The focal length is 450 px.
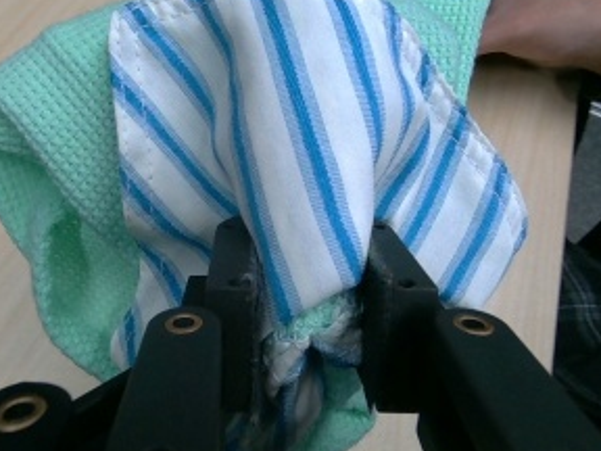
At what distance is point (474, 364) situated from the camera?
6.4cm

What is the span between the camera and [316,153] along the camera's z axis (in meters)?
0.086

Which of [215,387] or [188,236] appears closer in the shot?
[215,387]

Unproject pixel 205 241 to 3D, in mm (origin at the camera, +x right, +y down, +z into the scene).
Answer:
(-24, 4, 111)

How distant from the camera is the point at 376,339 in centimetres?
8.2

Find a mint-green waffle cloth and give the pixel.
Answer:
(38, 182)

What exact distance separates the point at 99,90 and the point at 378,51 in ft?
0.214

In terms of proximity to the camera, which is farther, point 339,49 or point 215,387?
point 339,49

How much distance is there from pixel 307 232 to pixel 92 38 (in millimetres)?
72

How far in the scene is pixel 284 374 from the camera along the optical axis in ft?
0.283

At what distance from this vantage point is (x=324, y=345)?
8.9 centimetres

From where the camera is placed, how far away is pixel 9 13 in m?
0.306

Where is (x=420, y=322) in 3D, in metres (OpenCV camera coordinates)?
(0.020, 0.016, 0.079)

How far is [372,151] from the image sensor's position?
93mm

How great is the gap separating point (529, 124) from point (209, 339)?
0.354 metres

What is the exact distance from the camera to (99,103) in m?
0.105

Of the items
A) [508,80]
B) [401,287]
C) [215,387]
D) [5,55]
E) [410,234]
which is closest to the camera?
[215,387]

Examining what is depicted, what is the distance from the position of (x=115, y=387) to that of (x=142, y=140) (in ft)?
0.182
